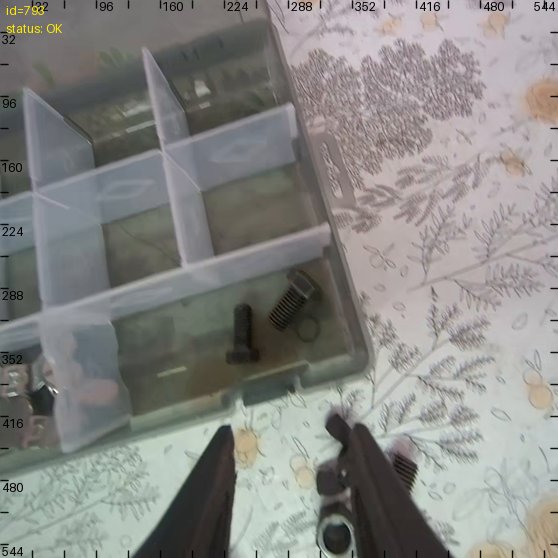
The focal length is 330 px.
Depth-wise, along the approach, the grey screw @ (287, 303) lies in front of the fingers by 9.9 cm.
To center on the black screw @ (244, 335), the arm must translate left.
